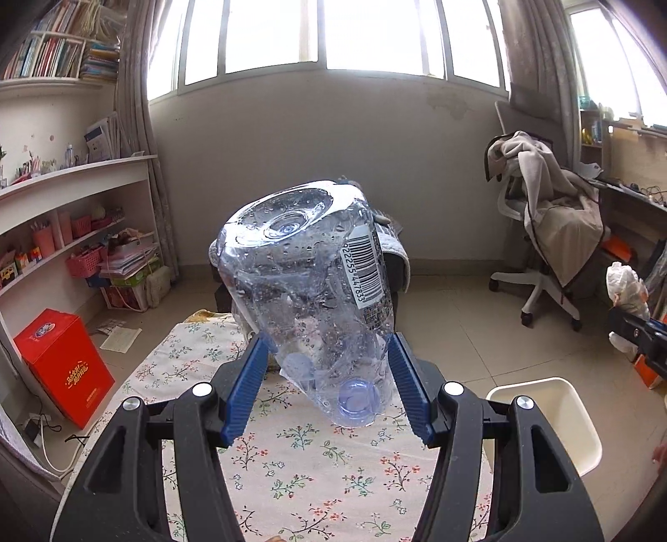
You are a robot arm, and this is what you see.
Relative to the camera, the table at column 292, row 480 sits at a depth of 24 centimetres.
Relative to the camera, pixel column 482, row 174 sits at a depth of 110 centimetres.
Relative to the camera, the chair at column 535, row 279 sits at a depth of 97 centimetres.
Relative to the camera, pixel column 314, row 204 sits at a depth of 8 centimetres.
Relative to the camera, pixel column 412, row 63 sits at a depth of 91 centimetres.
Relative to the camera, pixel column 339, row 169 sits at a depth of 112 centimetres.
